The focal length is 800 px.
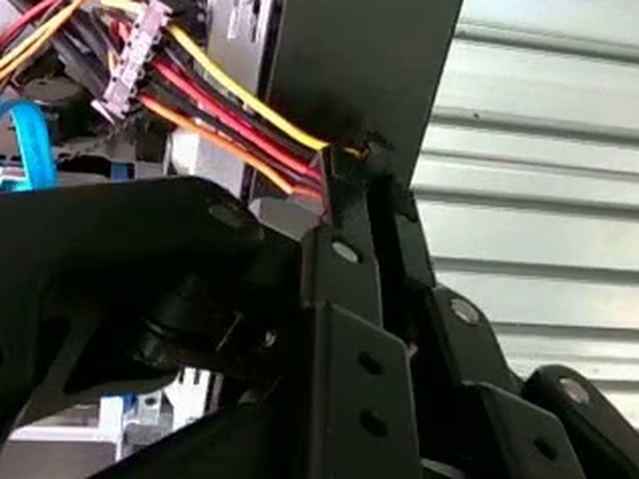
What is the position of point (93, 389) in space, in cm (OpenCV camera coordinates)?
(-3.1, 2.1, 10.9)

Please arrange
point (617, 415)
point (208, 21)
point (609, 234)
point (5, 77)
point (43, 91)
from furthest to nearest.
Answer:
point (609, 234), point (43, 91), point (5, 77), point (208, 21), point (617, 415)

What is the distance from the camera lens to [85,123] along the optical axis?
0.970 ft

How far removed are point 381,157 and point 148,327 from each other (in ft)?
0.233

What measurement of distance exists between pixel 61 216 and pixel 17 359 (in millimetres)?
26

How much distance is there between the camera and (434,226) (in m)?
0.400

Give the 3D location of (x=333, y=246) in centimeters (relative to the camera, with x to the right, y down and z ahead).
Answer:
(0.2, 0.1, 12.0)

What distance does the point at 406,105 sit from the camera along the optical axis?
16.7 cm

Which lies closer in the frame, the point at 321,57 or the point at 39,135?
the point at 321,57

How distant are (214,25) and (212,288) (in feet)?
0.219

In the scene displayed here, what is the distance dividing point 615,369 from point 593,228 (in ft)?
0.356

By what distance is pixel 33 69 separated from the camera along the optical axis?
304 millimetres

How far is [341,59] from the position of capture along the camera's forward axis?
0.159 m

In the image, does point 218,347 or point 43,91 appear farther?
point 43,91

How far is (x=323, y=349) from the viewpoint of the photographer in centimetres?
9.2

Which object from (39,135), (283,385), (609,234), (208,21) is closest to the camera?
(283,385)

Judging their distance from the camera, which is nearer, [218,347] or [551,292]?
[218,347]

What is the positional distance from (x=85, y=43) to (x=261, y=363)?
0.549 ft

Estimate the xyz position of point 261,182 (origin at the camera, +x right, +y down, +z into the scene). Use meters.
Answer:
(-0.013, -0.012, 0.172)

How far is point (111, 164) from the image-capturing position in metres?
0.293

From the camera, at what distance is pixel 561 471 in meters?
0.093

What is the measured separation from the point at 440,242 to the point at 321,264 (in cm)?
29.9

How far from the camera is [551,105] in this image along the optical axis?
1.226ft
